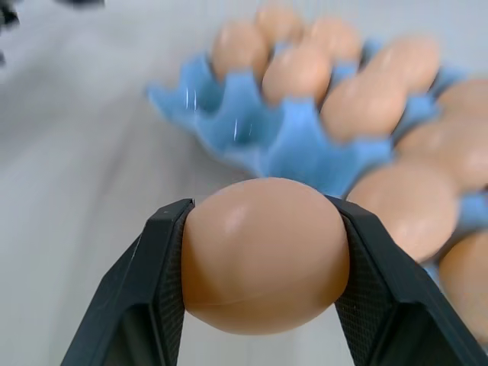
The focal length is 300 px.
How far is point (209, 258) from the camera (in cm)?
7.1
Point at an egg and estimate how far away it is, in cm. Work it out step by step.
Position in the image: (264, 251)
Edge pixels: (182, 261), (348, 250)
Size in pixels = √((348 - 182)² + (261 - 250)²) = 166 px
Real size ≈ 4.1 cm
Depth = focal length · real size / size in pixels = 300 · 4.1 / 166 = 7.4 cm
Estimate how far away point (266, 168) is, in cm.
15.0
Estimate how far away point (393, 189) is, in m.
0.12
